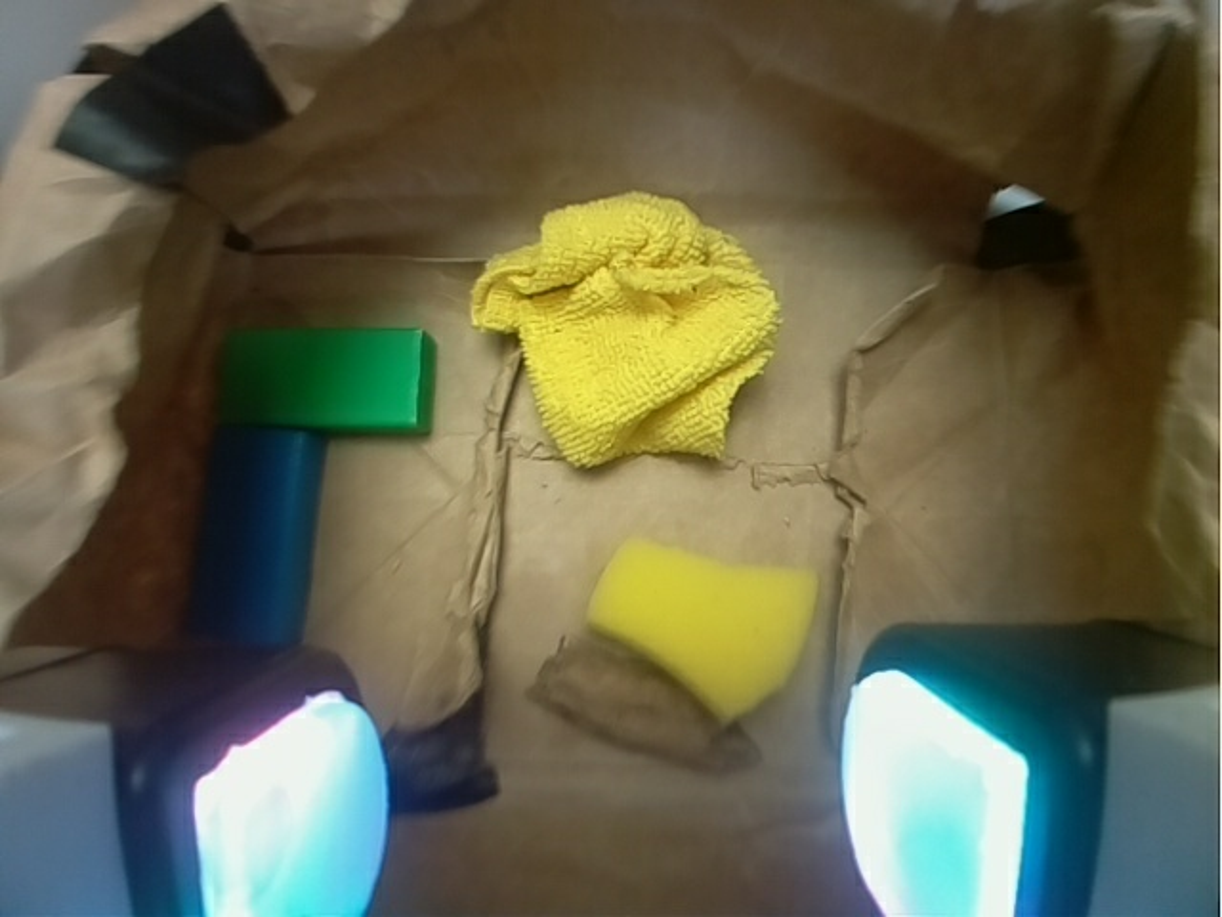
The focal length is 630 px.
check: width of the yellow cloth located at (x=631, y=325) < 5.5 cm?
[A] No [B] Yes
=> A
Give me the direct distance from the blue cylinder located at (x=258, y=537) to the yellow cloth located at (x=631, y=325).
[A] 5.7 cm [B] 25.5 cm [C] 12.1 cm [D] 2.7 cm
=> C
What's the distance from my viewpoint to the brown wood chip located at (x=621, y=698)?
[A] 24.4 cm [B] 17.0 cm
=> B
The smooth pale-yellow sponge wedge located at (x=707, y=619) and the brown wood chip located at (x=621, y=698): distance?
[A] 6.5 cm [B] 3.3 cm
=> B
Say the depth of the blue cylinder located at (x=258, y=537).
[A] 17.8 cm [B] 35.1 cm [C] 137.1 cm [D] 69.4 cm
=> A
